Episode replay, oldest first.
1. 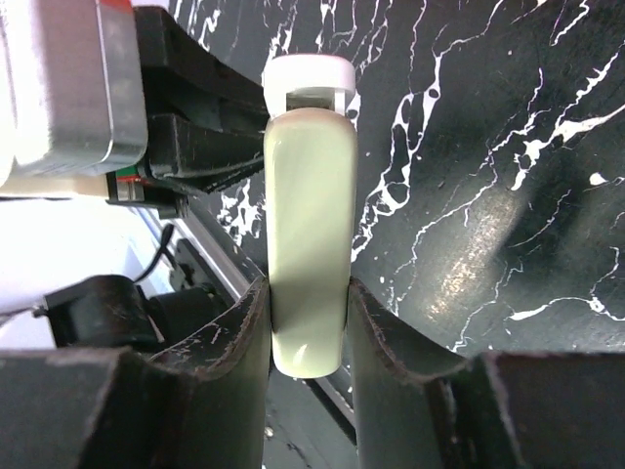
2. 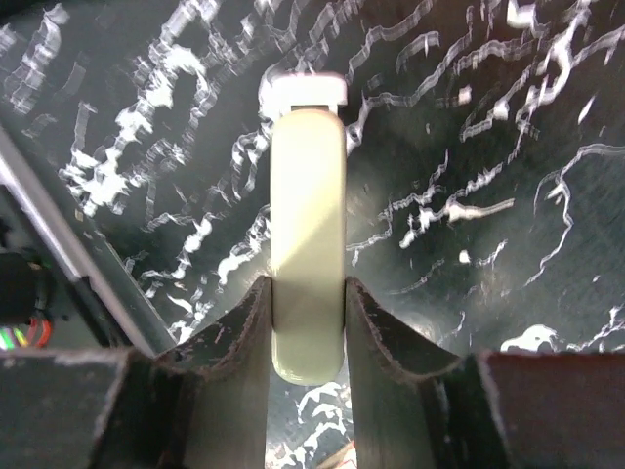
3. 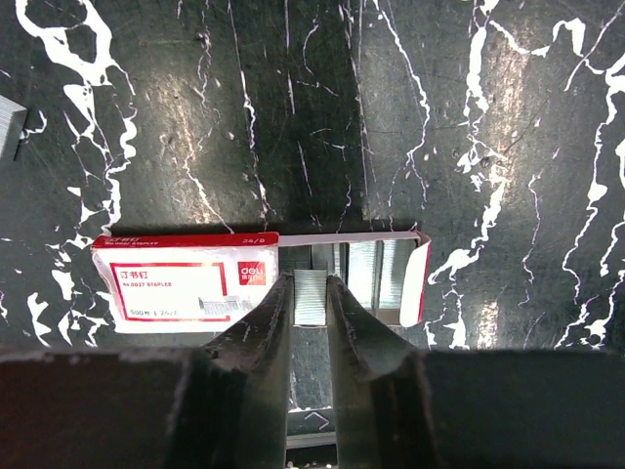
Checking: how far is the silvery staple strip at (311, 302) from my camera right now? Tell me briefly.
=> I'd estimate 15.7 centimeters.
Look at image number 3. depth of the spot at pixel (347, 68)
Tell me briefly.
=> 12.4 centimeters from the camera.
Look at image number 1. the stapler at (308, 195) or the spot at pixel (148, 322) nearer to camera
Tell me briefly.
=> Looks like the stapler at (308, 195).
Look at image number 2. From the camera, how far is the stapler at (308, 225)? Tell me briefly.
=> It's 14.0 centimeters away.
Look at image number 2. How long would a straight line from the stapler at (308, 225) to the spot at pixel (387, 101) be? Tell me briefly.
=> Roughly 12.6 centimeters in a straight line.
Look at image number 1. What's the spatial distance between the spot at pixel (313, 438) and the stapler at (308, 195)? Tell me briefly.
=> It comes to 27.0 centimeters.
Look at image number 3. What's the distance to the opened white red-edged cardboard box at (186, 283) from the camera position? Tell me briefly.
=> 14.4 centimeters from the camera.
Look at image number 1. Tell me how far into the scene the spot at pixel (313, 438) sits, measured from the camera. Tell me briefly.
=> The camera is 32.2 centimeters from the spot at pixel (313, 438).
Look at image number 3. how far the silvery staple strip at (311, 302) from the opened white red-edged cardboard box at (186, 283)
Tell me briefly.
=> Approximately 5.0 centimeters.
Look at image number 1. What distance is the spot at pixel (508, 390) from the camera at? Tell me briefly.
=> I'd say 3.5 centimeters.
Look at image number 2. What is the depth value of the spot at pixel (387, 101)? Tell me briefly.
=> Around 22.9 centimeters.
